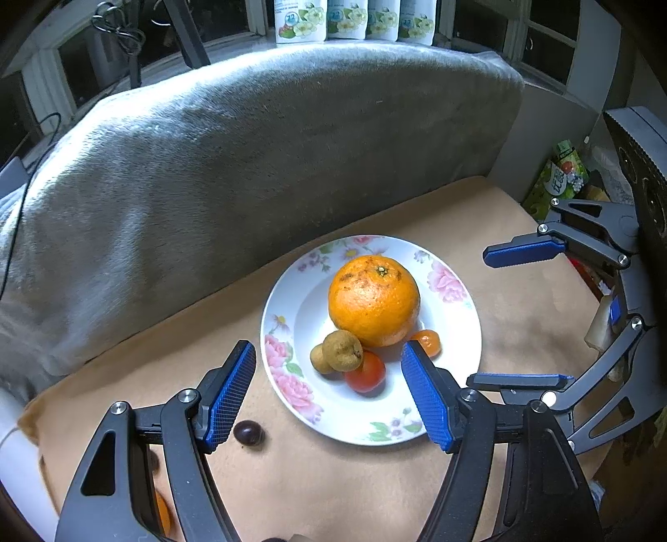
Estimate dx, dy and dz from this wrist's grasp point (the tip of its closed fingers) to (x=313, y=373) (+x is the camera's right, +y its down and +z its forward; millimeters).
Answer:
(-11, 40, 59)

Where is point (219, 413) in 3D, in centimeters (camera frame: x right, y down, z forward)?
(-3.5, 4.4, 6.8)

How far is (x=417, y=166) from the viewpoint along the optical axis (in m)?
0.242

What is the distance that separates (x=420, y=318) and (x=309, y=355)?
10.2cm

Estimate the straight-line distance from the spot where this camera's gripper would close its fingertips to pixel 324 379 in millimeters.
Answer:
74

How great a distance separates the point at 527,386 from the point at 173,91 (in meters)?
0.244

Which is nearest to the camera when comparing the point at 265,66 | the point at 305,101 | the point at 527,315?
the point at 265,66

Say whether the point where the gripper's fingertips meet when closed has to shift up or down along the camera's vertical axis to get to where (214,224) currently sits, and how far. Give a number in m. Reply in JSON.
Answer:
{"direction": "up", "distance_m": 0.072}

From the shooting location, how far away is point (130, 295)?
0.153m

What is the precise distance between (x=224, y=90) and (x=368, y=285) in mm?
157

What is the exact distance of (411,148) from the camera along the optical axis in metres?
0.217

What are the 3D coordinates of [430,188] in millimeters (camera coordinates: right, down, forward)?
(127, -111, 289)

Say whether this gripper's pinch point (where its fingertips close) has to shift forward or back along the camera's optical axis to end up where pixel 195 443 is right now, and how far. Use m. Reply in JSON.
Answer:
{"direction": "back", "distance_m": 0.078}

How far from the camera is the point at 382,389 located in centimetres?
18.9

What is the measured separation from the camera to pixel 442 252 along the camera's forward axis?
25.4cm

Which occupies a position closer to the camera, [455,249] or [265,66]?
[265,66]

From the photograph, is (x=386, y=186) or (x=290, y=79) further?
(x=386, y=186)

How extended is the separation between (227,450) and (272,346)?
0.103 m

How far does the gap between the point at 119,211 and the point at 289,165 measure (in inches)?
4.78

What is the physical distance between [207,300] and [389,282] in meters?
0.168

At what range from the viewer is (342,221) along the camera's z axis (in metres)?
0.253

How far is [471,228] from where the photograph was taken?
270 millimetres

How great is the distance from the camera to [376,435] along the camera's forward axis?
149mm

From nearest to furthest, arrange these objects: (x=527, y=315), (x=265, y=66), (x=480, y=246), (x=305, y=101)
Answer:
(x=265, y=66), (x=305, y=101), (x=527, y=315), (x=480, y=246)

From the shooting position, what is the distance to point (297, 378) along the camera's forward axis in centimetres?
18.0

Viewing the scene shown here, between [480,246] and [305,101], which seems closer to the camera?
[305,101]

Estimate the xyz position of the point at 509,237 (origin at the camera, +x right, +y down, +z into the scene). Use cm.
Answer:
(23.2, -5.1, 26.6)
